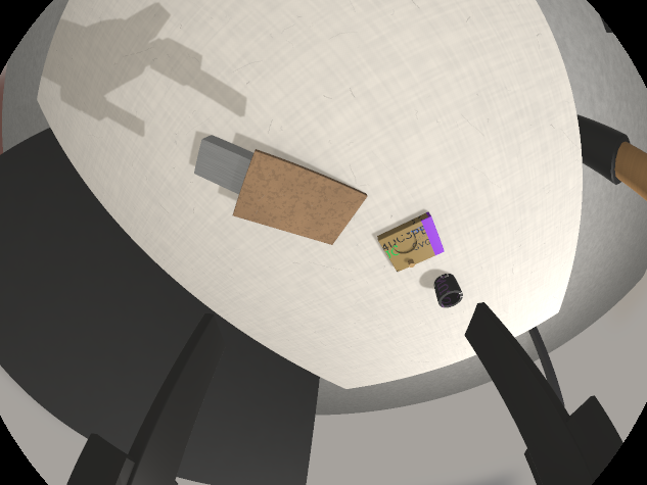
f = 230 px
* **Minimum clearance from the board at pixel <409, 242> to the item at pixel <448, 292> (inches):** 2.0
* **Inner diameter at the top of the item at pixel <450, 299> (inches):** 1.1
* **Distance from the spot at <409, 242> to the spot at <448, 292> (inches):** 3.6
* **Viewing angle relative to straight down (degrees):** 37
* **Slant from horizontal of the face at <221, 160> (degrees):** 0
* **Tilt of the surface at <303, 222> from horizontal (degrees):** 15
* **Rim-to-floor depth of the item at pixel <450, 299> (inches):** 1.1
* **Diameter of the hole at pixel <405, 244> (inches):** 1.2
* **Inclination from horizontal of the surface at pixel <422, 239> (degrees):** 1
